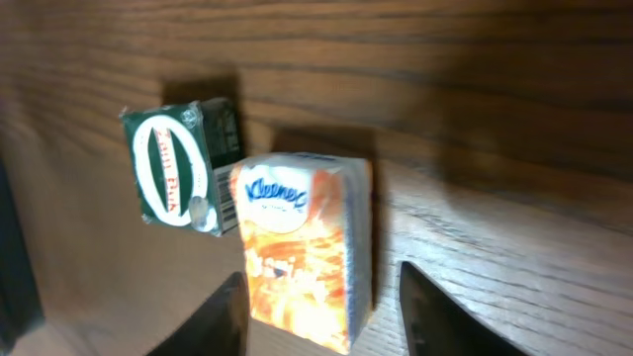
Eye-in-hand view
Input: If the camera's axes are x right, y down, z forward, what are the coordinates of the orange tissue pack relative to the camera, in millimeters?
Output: -5, 5, 113
